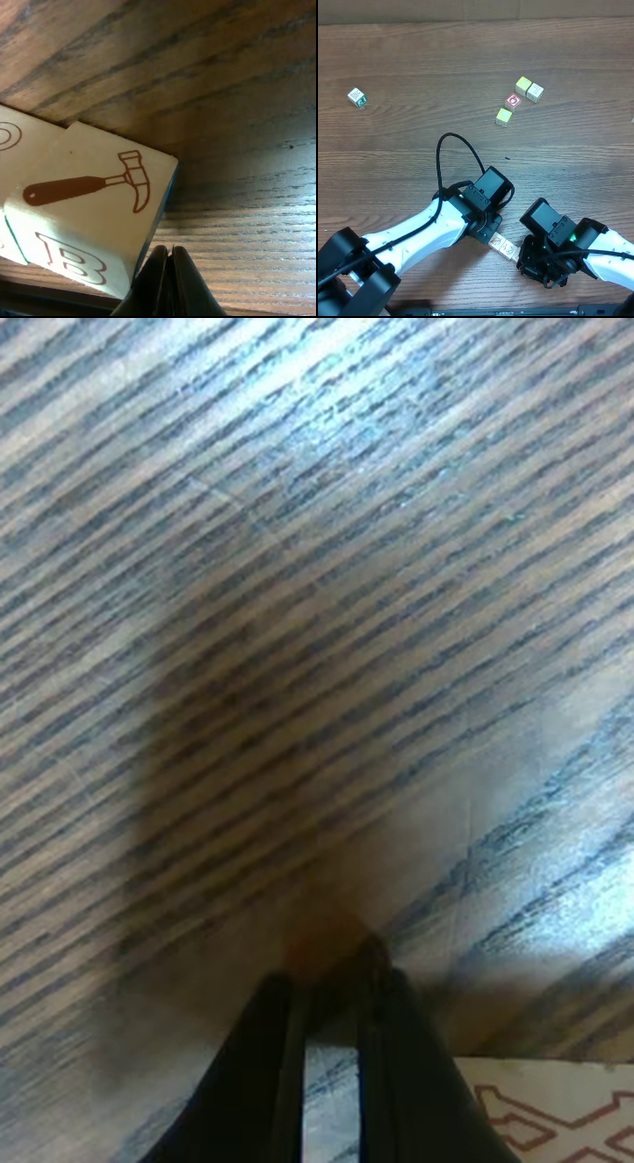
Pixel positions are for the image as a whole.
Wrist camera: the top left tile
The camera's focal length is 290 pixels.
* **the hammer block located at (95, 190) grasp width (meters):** 0.032
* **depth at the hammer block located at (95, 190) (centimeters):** 6.7
